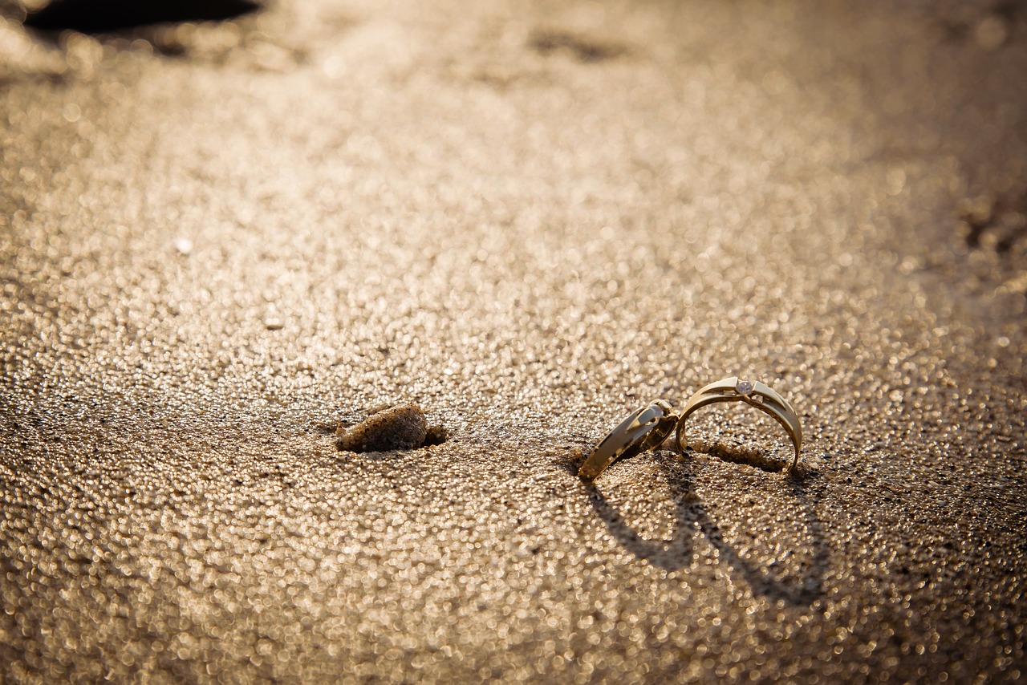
The gold ring at <751, 399> lies at roughly 237 mm from the camera.
The z-distance from the camera to the small stone in sand is 247 mm.
Of the pair the surface at <538, 320> and the surface at <740, 558>, the one farther out is the surface at <538, 320>.
Looking through the camera, the surface at <183, 564> is about 221 mm away.
